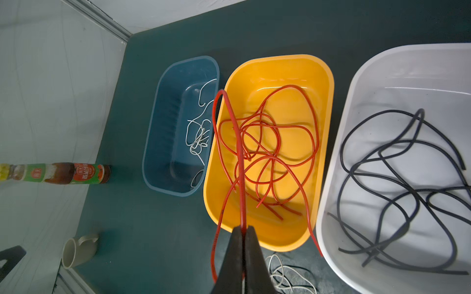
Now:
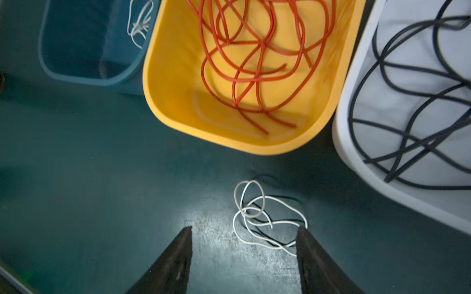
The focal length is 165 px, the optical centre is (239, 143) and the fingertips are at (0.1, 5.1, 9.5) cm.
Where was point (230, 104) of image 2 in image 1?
[256, 199]
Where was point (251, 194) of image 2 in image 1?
[275, 264]
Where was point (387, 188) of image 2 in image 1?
[348, 280]
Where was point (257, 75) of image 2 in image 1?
[271, 179]
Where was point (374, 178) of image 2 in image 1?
[341, 273]
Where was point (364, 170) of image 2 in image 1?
[335, 267]
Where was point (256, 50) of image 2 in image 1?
[269, 161]
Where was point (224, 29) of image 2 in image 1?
[246, 151]
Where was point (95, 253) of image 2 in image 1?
out of view
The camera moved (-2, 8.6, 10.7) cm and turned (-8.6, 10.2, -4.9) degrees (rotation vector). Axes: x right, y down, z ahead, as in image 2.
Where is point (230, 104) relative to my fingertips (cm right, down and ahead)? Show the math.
In image 1: (256, 199)
Lens distortion: small, but non-square pixels can throw off triangulation
Estimated depth ≈ 19.1 cm
Right of the camera ≈ -1.0 cm
Down from the camera ≈ -4.2 cm
From the fingertips = (right, down, depth) − fingertips = (-1.0, -4.2, 19.1) − (0.1, 5.1, 9.5) = (-1.1, -9.3, 9.6) cm
Between the fingers? no
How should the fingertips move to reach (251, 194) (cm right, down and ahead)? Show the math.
In image 1: (275, 264)
Lens distortion: small, but non-square pixels can throw off triangulation
Estimated depth ≈ 18.4 cm
Right of the camera ≈ 1.4 cm
Down from the camera ≈ 5.3 cm
From the fingertips = (right, down, depth) − fingertips = (1.4, 5.3, 18.4) − (0.1, 5.1, 9.5) = (1.3, 0.2, 8.9) cm
Between the fingers? no
